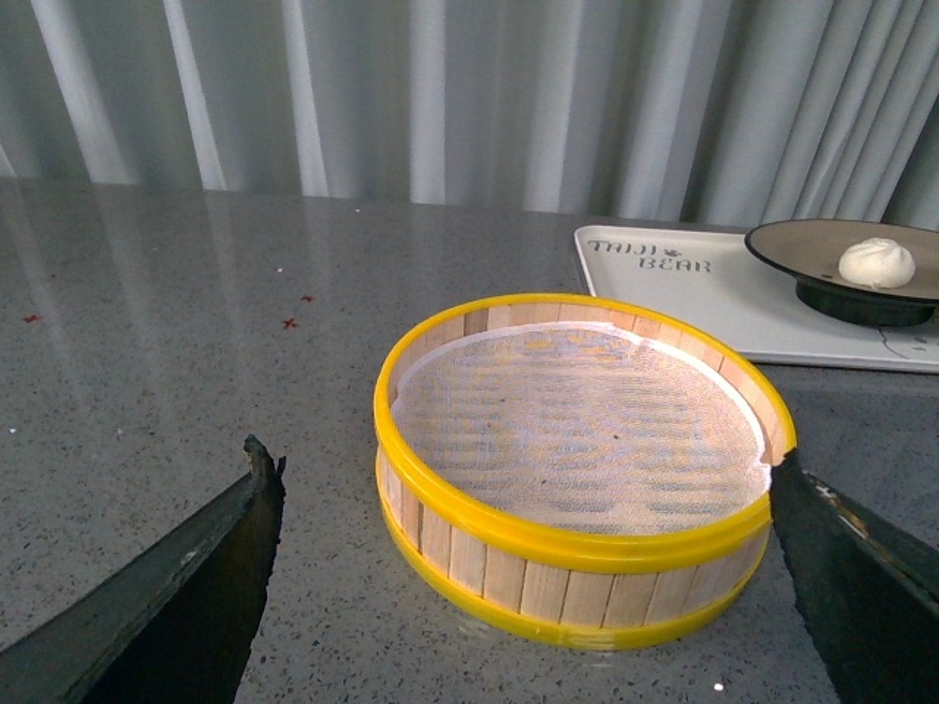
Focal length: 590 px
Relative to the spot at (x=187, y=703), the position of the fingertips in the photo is higher.
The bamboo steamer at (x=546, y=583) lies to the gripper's right.
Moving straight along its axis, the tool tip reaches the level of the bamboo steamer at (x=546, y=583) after 8.1cm.
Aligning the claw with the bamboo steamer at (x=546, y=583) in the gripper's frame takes 2.3cm right and 12.5cm down.
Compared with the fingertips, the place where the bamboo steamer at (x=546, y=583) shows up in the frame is lower.
